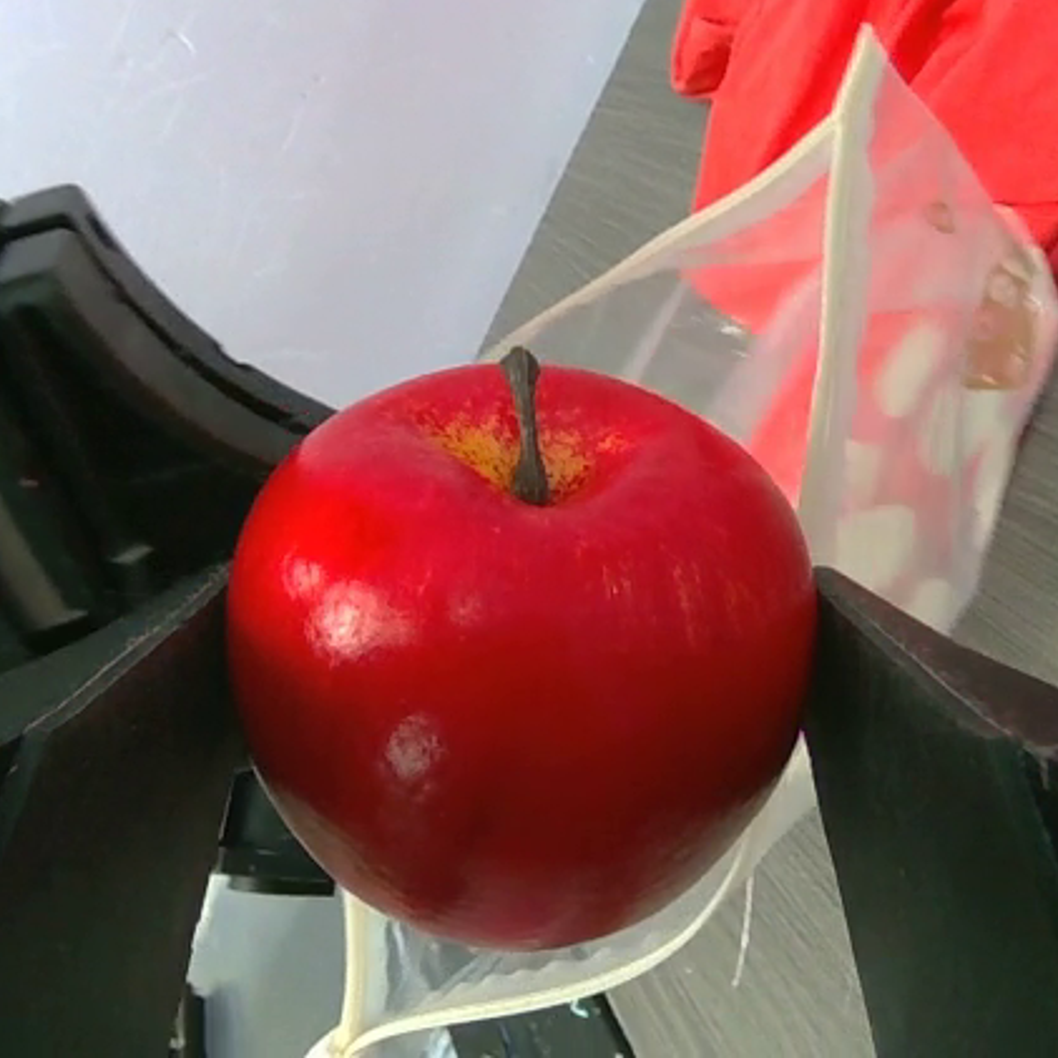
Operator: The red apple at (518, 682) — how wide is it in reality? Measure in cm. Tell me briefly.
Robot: For the red apple at (518, 682), the width is 6.9 centimetres.
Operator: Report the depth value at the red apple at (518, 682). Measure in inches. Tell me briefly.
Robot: The estimated depth of the red apple at (518, 682) from the camera is 3.9 inches.
